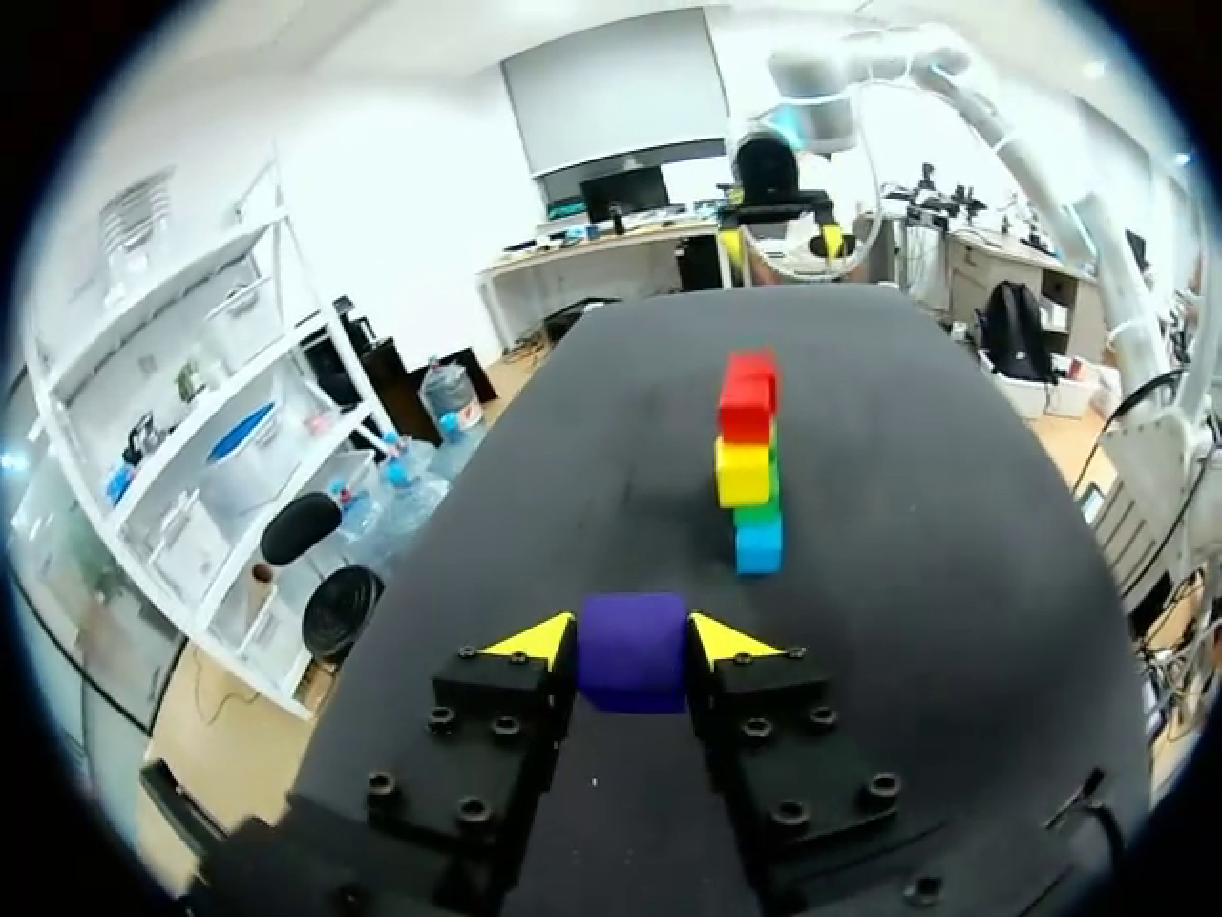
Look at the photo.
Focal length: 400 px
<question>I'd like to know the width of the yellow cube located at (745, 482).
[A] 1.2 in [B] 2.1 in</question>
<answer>[A] 1.2 in</answer>
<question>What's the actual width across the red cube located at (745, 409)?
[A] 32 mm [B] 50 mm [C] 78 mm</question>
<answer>[A] 32 mm</answer>
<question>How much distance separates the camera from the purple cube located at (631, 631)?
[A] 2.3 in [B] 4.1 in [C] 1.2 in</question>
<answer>[B] 4.1 in</answer>
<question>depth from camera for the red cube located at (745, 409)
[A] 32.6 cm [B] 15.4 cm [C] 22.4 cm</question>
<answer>[C] 22.4 cm</answer>
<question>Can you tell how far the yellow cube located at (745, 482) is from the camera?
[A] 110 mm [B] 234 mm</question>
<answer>[B] 234 mm</answer>
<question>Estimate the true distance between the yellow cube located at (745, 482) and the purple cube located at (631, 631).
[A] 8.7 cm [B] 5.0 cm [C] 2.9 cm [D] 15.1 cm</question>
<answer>[D] 15.1 cm</answer>
